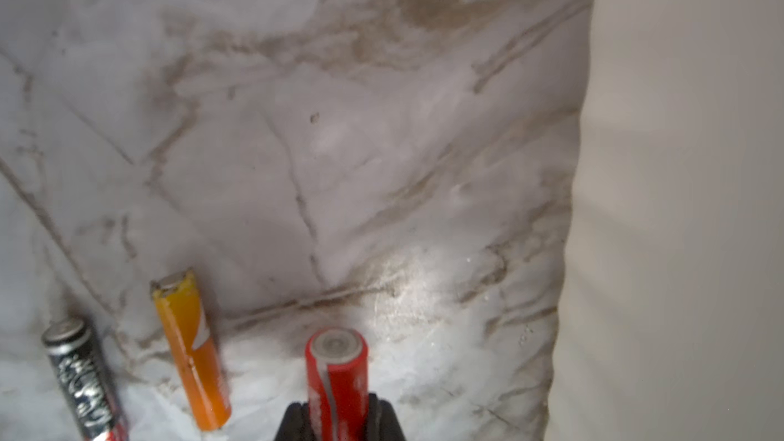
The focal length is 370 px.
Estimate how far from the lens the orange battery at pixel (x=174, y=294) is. about 3.6 inches
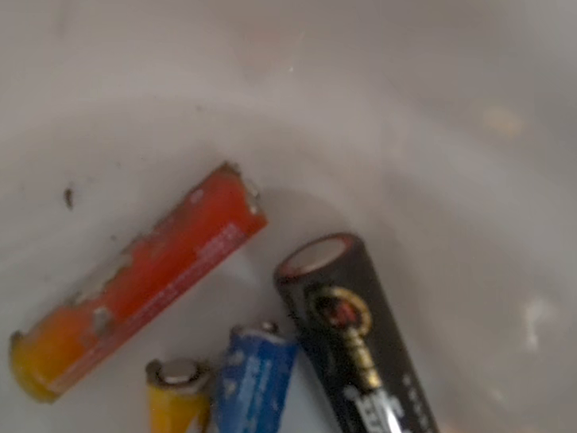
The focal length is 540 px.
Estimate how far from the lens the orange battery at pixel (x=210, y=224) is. about 3.2 inches
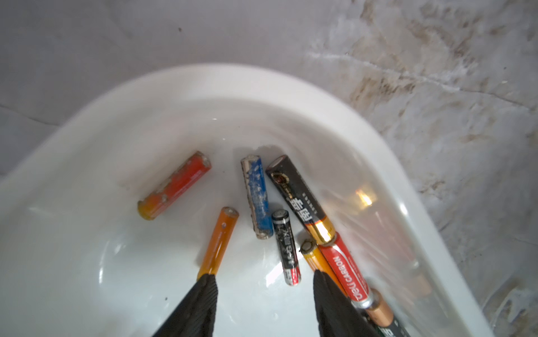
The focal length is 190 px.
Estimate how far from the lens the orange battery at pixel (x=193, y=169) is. about 3.8 inches
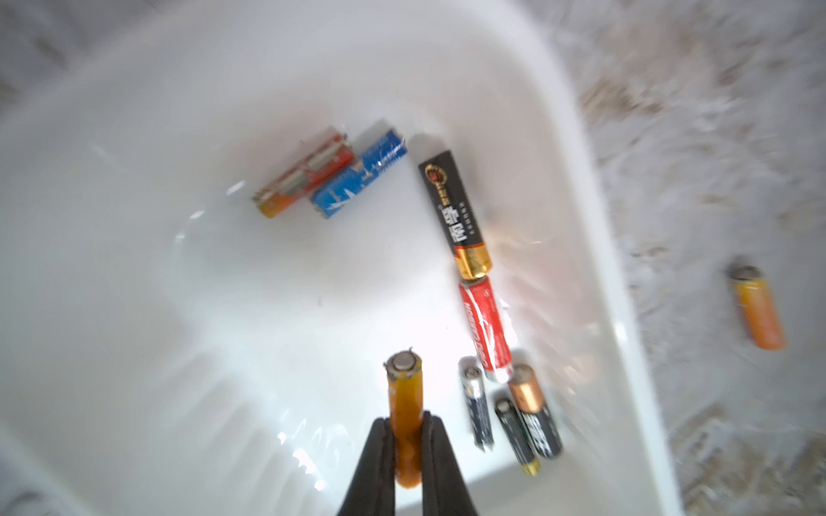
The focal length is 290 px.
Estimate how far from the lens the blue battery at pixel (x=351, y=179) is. about 4.5 inches
